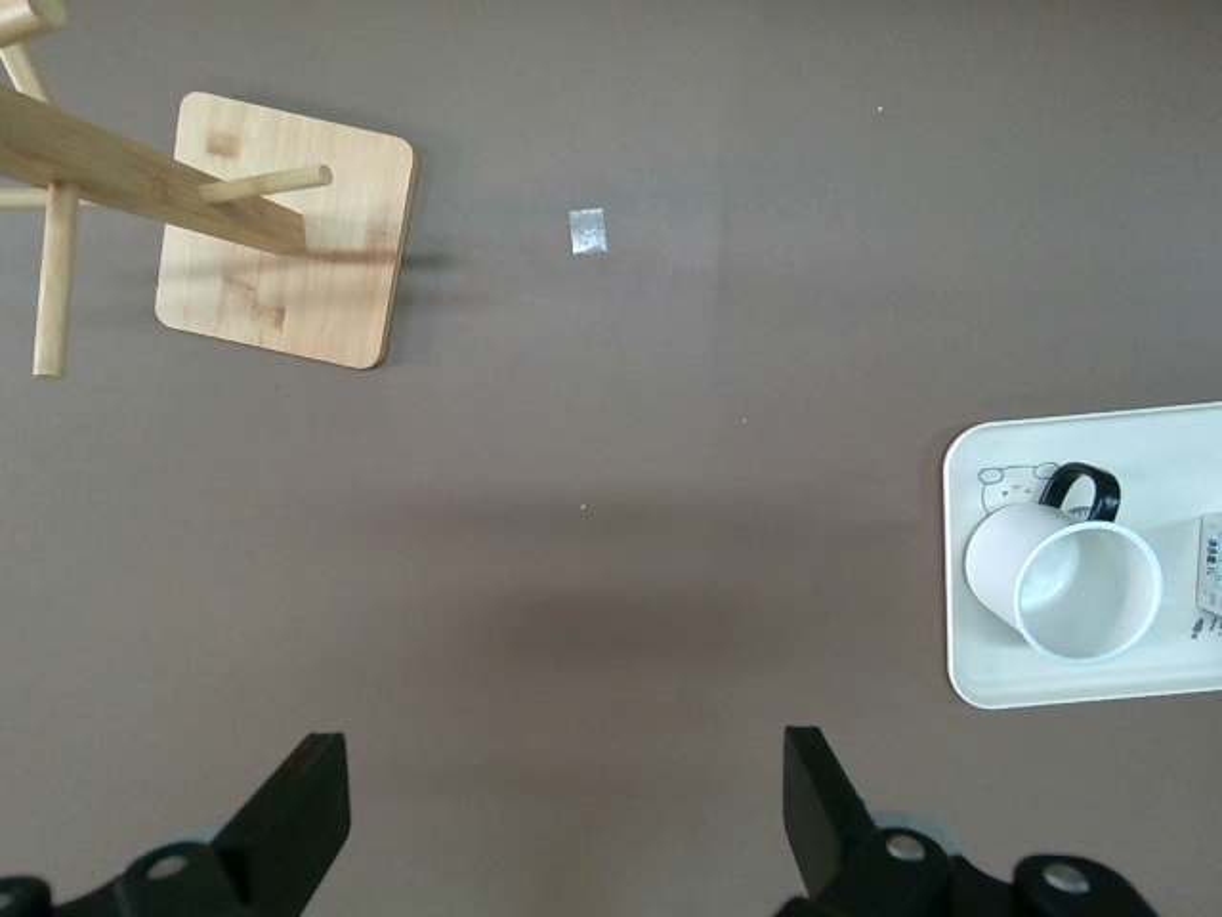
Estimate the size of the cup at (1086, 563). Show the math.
True size ≈ 9.4 cm
Edges: (1004, 620), (1133, 531)
Apparent size = sqrt((1133 - 1004)^2 + (620 - 531)^2) = 157 px
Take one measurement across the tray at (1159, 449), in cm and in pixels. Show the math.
True size ≈ 21.9 cm
Edges: (1081, 415), (1089, 699)
Apparent size = sqrt((1089 - 1081)^2 + (699 - 415)^2) = 284 px
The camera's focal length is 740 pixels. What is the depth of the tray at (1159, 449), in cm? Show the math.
Depth = focal length * true size / apparent size = 740 * 21.9 / 284 = 57.1 cm
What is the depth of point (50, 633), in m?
0.554
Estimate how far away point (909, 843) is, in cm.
10.3
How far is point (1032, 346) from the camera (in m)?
0.525
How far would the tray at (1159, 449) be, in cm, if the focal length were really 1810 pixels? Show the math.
Depth = focal length * true size / apparent size = 1810 * 21.9 / 284 = 139.6 cm
